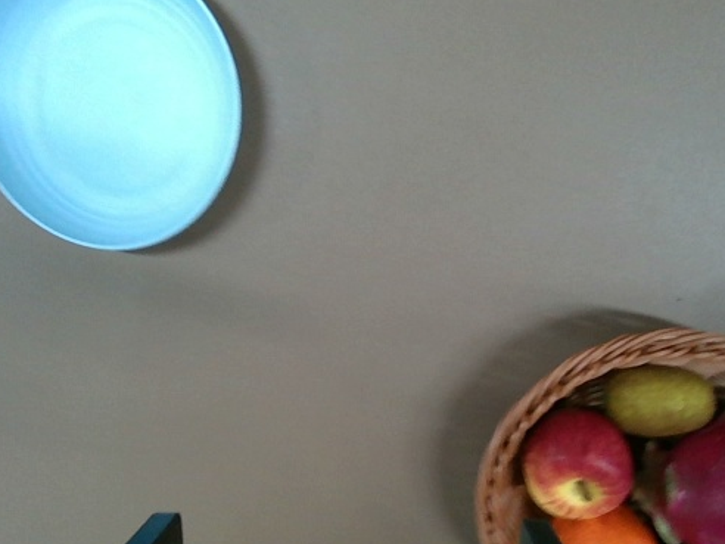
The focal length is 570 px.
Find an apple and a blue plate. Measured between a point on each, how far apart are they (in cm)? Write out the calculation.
Apple: at (576, 465), depth ≈ 36.1 cm
Blue plate: at (100, 108), depth ≈ 40.5 cm
Offset in the image plane ≈ 40.6 cm
Depth offset = 40.5 - 36.1 = 4.4 cm
Total distance = sqrt(offset in the image plane^2 + depth offset^2) = sqrt(40.6^2 + 4.4^2) = 40.8 cm
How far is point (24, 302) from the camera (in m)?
0.454
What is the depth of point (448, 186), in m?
0.404
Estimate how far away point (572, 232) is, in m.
0.405
